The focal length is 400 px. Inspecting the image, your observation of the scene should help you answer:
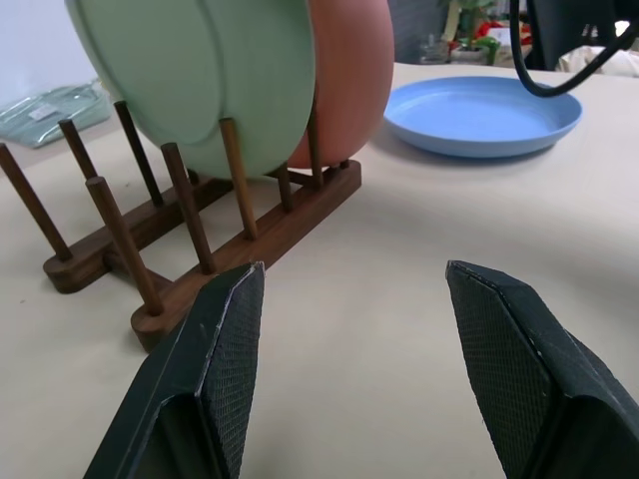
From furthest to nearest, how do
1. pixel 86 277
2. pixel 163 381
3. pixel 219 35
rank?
pixel 86 277 > pixel 219 35 > pixel 163 381

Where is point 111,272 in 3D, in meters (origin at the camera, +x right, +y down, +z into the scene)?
(-0.147, 0.023, 0.276)

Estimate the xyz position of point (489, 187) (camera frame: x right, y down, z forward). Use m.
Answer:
(0.139, -0.044, 0.320)

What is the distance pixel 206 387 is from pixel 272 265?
0.21m

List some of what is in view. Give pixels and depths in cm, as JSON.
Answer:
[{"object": "wooden dish rack", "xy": [241, 235], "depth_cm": 25.7}]

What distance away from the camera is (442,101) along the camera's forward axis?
1.585 feet

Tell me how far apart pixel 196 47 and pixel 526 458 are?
8.30 inches

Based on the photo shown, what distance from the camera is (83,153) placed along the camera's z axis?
24.8cm

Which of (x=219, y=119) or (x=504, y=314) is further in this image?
(x=219, y=119)

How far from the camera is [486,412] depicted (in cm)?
8.2

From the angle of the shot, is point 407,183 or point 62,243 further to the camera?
point 407,183

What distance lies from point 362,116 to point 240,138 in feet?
0.28

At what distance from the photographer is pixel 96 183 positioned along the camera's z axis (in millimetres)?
164

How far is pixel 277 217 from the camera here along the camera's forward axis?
0.27 meters

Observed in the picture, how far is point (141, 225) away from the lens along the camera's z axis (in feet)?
0.93

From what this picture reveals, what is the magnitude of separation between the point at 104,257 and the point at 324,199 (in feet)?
0.52

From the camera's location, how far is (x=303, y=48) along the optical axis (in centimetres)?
18.3

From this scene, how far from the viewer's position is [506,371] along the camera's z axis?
0.233 feet
